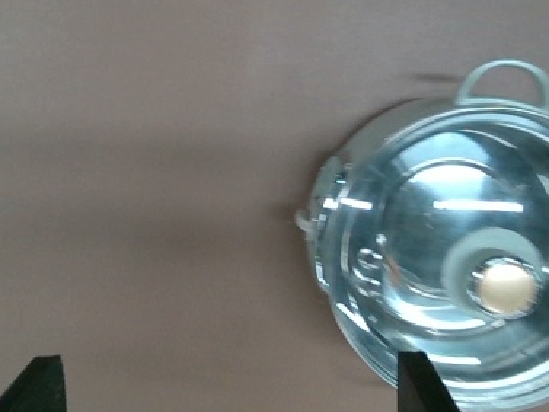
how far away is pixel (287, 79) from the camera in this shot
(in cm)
about 54.4 cm

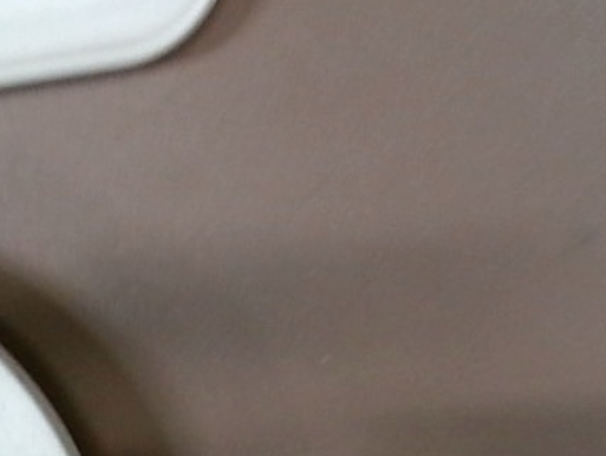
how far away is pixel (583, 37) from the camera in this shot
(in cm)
about 20.2 cm

